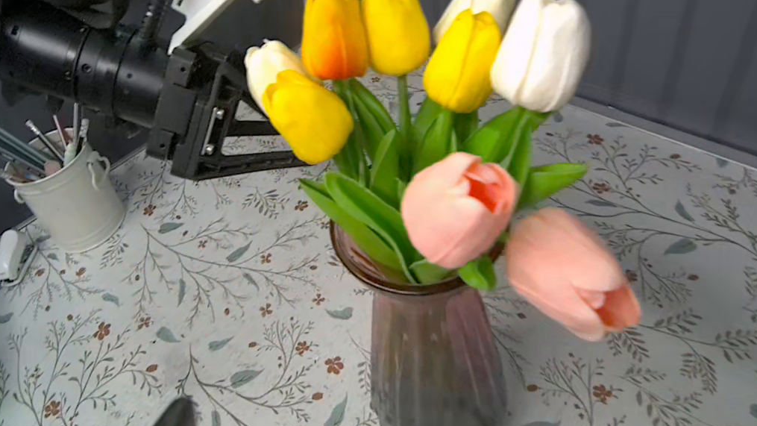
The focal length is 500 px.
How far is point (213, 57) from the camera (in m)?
0.320
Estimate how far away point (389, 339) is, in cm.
31.4
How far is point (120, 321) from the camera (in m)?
0.538
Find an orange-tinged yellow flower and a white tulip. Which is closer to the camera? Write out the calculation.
Orange-tinged yellow flower: pixel (335, 41), depth ≈ 23.8 cm
White tulip: pixel (544, 53), depth ≈ 19.6 cm
Depths: 19.6 < 23.8
Closer: white tulip
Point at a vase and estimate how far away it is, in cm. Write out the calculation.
Location: (435, 367)
Edges: (370, 350), (489, 321)
Span in pixels = √((489 - 370)² + (350 - 321)²) = 122 px
Real span ≈ 7.8 cm
Distance = focal length × real span / span in pixels = 500 × 7.8 / 122 = 32.0 cm
